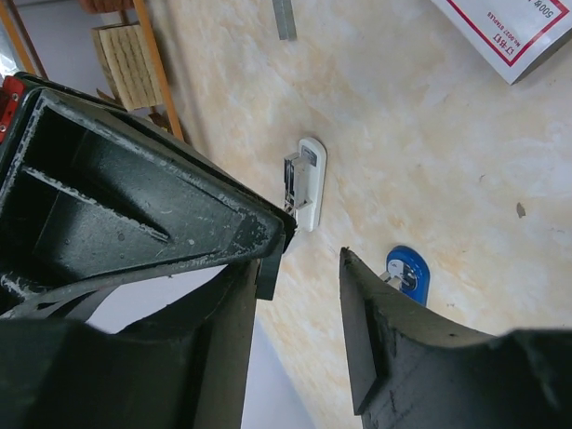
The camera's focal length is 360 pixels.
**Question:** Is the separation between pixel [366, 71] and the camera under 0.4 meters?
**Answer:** yes

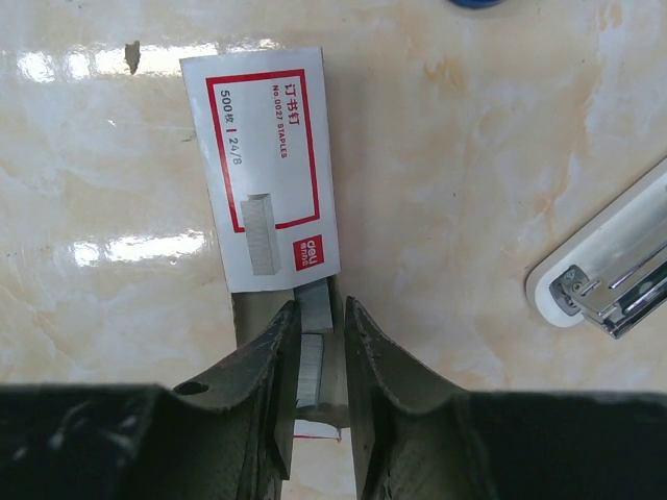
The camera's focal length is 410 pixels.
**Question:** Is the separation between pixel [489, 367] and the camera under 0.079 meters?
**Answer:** no

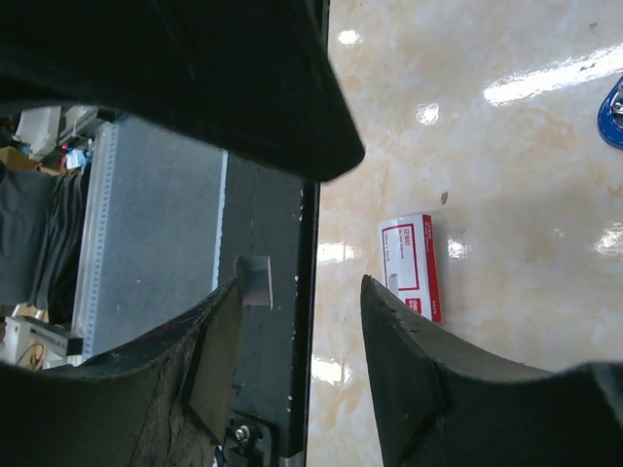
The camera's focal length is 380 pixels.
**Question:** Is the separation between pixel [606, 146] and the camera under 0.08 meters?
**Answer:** no

